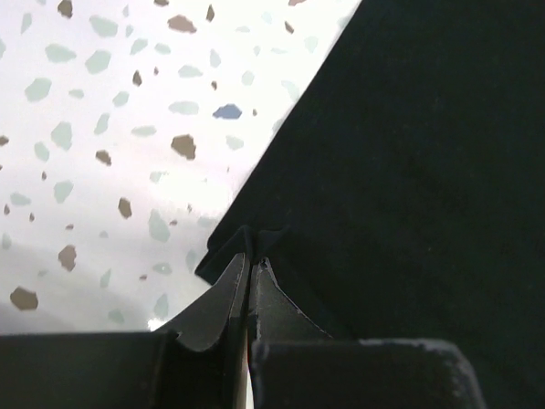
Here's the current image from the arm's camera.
How far away from the viewer does the cloth @ x=413, y=155 sit?
Options: 251 millimetres | 495 millimetres | 353 millimetres
251 millimetres
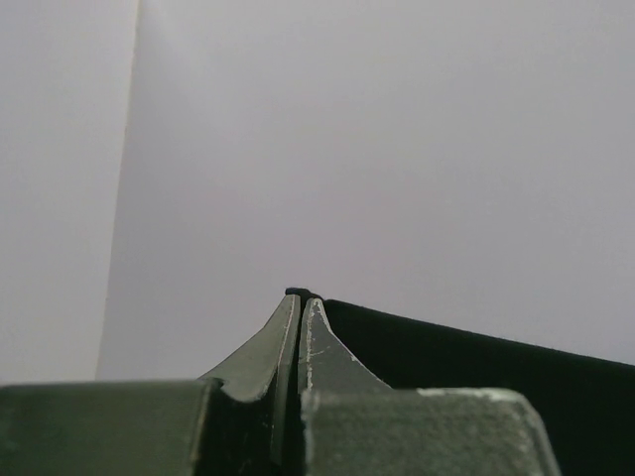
How far away from the viewer does the spot at pixel x=339, y=273 sit?
Options: 703 millimetres | 338 millimetres
703 millimetres
